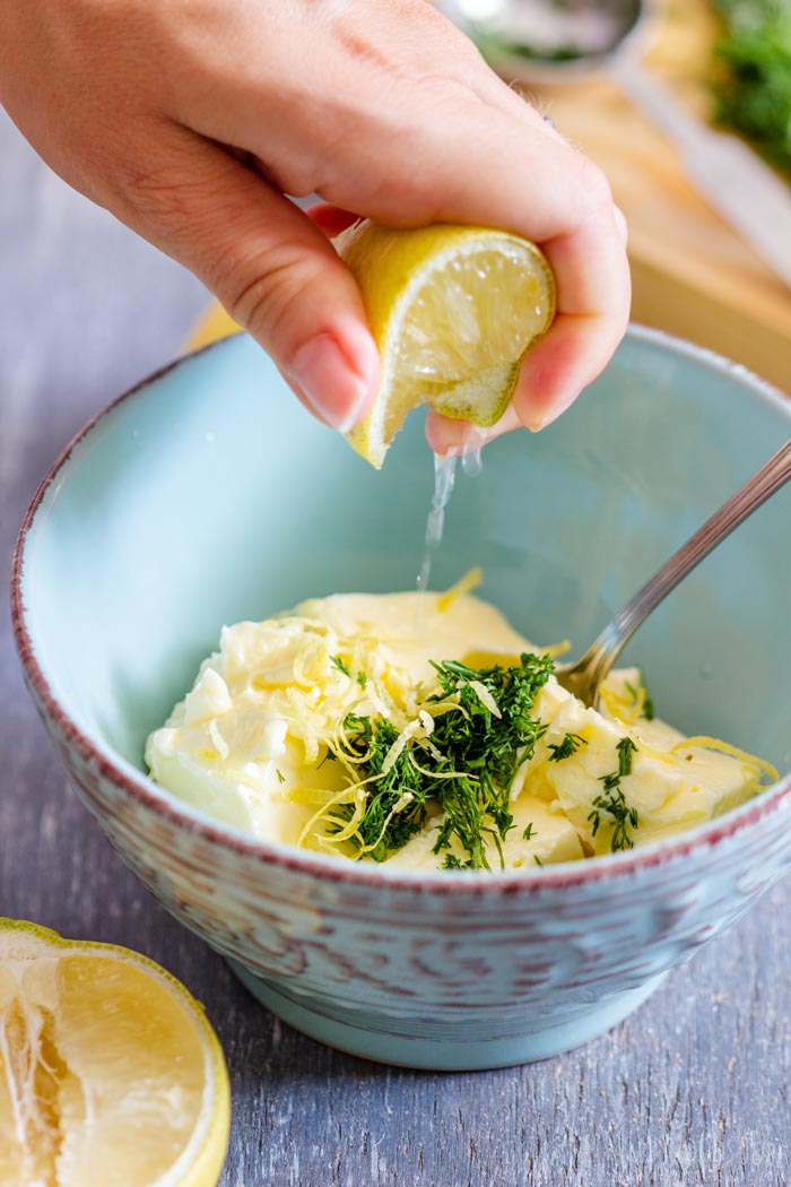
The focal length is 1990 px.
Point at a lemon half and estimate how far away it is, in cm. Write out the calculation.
Position in the image: (445, 321)
Edge pixels: (379, 466), (480, 228)
Span in the image = sqrt((480 - 379)^2 + (466 - 228)^2) = 259 px
Actual span ≈ 5.8 cm
Depth = focal length * actual span / span in the image = 1990 * 5.8 / 259 = 44.6 cm
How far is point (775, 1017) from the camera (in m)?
0.485
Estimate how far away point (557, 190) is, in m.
0.429
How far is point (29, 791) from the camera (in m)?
0.538
